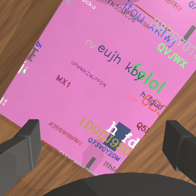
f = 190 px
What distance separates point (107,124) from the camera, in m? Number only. 0.205
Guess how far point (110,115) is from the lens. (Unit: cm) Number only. 20.3
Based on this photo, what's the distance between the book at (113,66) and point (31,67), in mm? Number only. 84
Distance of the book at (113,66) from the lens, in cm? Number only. 19.4
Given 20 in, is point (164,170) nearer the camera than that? Yes
